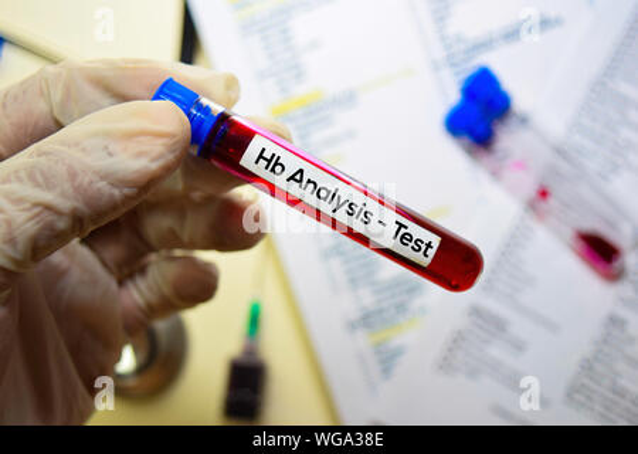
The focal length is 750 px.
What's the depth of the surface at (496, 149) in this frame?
27.0 centimeters
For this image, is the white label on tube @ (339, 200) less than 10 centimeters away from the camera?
no
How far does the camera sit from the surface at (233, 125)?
19.1 centimeters
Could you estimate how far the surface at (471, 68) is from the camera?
26.8 centimeters
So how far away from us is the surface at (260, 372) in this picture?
26.4 centimeters
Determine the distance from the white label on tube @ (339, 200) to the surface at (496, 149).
10.3 centimeters
